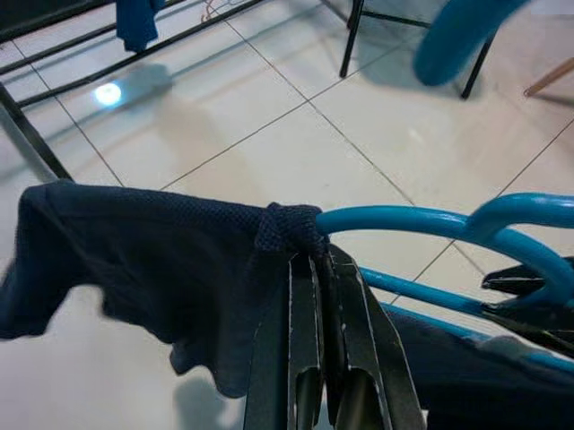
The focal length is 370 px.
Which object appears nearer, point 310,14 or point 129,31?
point 129,31

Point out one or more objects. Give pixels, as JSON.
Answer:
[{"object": "dark navy cloth garment", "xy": [152, 270]}]

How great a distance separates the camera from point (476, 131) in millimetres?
1094

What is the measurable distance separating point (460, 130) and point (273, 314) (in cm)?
116.1

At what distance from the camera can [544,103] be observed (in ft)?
3.949

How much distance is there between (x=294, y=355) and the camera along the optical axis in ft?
0.214

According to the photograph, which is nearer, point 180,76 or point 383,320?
point 383,320

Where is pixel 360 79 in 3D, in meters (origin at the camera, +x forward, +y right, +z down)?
(1.081, 0.211, -0.399)

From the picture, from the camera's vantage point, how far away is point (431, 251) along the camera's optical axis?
0.912m

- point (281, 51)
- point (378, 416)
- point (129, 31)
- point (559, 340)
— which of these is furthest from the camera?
point (281, 51)

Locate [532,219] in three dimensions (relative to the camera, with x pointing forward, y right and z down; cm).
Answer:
(7.0, 4.7, 0.1)

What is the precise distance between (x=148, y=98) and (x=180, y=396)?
0.712 m

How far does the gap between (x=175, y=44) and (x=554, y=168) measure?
1185 millimetres

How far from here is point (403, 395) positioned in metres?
0.062

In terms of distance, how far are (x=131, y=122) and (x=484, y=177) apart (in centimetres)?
97.0

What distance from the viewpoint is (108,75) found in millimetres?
931

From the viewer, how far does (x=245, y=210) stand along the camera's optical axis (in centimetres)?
10.5

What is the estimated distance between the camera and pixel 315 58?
3.532 feet
